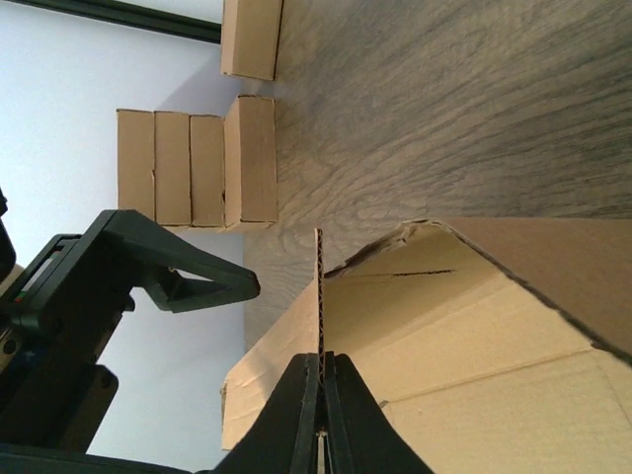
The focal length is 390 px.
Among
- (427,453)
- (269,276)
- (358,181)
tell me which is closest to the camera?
(427,453)

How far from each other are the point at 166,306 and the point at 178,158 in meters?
0.430

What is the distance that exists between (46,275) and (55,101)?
2.157ft

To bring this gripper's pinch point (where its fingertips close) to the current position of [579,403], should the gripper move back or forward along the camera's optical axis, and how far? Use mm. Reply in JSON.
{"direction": "forward", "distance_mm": 50}

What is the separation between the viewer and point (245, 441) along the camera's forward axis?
5.6 centimetres

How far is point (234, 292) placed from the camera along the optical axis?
19.7cm

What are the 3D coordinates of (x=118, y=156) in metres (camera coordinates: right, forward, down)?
(-0.289, 0.567, -0.119)

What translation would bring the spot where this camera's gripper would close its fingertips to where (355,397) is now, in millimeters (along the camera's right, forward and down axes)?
(6, -26, -5)

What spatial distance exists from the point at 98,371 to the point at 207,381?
0.606 m

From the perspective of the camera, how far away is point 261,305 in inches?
24.44

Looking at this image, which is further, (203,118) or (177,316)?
(177,316)

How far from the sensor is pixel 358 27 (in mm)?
344

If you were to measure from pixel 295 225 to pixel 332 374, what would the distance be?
405 millimetres

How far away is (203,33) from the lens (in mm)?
771

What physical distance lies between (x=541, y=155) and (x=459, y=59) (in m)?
0.087

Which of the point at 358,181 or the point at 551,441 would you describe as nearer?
the point at 551,441

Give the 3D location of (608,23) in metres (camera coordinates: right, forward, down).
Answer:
(0.123, 0.160, -0.089)

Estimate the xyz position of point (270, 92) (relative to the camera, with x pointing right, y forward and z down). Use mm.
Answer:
(-66, 577, -217)

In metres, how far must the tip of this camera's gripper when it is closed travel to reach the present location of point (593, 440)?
0.119

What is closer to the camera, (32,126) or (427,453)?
(427,453)

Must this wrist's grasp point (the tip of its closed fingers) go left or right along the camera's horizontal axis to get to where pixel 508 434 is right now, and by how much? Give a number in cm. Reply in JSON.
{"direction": "right", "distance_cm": 8.7}

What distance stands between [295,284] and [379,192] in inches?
8.17

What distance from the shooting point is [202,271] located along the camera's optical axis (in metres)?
0.187

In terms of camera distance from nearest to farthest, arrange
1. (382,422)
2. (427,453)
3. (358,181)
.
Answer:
(382,422) < (427,453) < (358,181)

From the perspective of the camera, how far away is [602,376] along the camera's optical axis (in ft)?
0.447

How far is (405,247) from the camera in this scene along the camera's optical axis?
117 millimetres

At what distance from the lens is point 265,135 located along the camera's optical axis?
548mm
